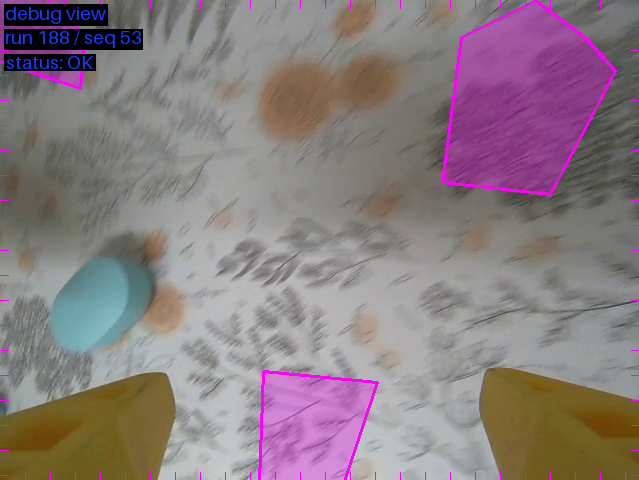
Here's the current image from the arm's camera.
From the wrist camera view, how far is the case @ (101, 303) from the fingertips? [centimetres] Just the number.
16.8
